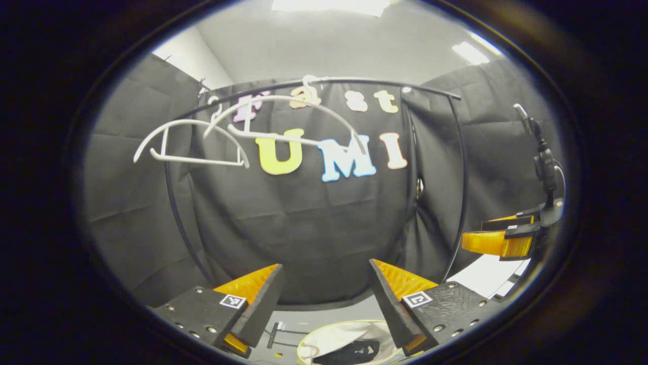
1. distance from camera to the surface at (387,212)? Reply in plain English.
I'd say 0.674 m.
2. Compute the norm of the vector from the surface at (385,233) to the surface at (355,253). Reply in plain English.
Approximately 0.173 m.
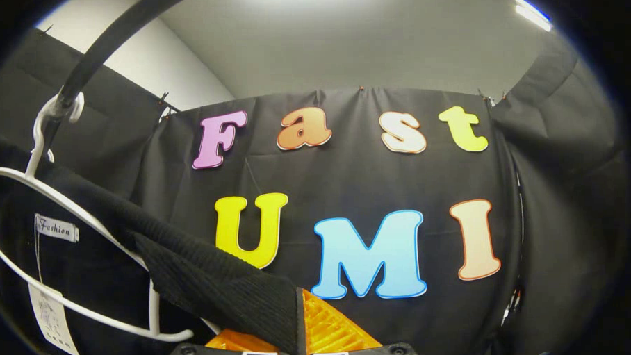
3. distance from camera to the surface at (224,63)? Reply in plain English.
I'd say 1.990 m.
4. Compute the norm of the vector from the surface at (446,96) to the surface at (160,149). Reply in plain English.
Approximately 1.454 m.
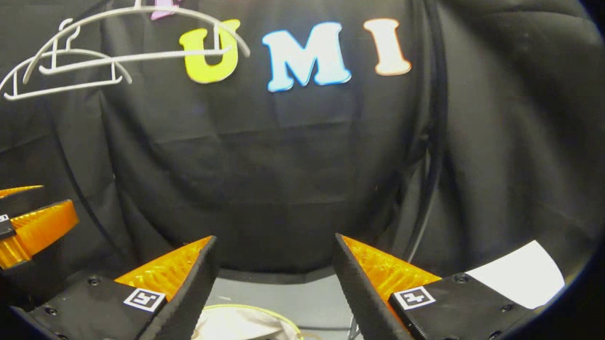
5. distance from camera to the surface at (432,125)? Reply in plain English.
I'd say 0.862 m.
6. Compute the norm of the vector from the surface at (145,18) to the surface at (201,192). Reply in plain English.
Approximately 1.026 m.
